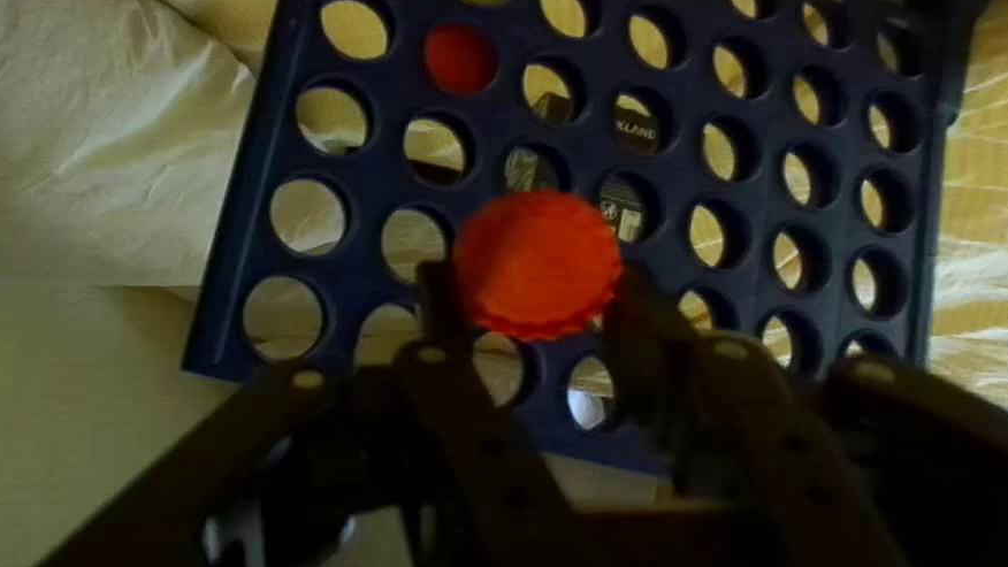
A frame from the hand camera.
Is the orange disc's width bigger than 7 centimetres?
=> No
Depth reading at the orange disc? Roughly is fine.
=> Estimated at 16 centimetres.
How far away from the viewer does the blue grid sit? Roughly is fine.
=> Approximately 27 centimetres.
